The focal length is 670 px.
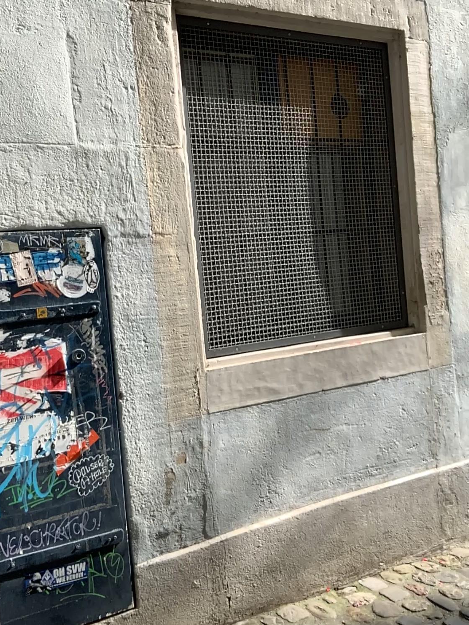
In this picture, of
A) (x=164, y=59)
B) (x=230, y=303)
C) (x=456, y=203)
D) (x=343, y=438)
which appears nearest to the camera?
(x=164, y=59)

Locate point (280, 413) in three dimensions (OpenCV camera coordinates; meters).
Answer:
(0.17, 0.38, 2.54)

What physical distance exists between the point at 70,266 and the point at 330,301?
114 cm

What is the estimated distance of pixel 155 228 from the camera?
2258 millimetres

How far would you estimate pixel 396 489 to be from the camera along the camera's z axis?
2.84m

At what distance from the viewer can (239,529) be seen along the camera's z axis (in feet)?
7.98

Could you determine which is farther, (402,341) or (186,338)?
(402,341)

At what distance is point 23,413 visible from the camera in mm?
2031

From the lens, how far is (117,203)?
7.20ft

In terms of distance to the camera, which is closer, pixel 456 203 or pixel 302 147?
pixel 302 147

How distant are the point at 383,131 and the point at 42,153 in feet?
5.24

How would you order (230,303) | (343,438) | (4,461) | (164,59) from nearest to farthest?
(4,461) → (164,59) → (230,303) → (343,438)

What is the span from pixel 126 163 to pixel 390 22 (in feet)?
4.55

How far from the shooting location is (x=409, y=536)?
2.87m

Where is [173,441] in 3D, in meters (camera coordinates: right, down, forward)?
(-0.21, 0.45, 2.30)

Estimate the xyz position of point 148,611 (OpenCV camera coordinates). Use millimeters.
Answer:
(-287, 1001, 2246)

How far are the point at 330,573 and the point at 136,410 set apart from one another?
1.07 meters

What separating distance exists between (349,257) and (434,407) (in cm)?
76

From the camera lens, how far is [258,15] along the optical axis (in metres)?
2.50

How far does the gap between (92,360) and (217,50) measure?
1257 mm

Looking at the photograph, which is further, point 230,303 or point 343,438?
point 343,438

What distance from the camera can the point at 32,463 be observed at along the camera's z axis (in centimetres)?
204

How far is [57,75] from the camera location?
2084mm
